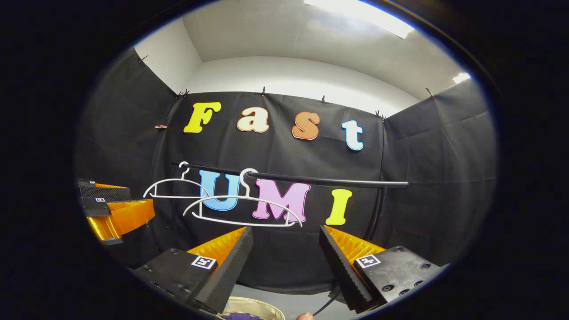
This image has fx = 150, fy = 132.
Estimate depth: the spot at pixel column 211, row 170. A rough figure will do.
47 cm
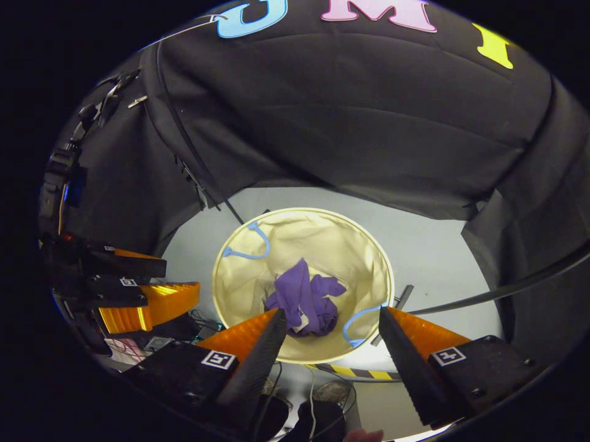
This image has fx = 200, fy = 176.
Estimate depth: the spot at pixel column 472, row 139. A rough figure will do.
48 cm
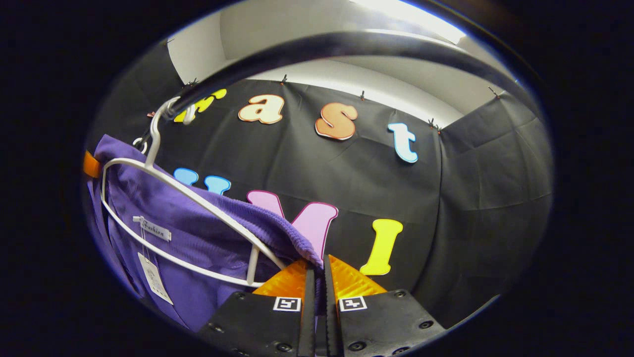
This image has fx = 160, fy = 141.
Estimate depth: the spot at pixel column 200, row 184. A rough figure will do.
56 cm
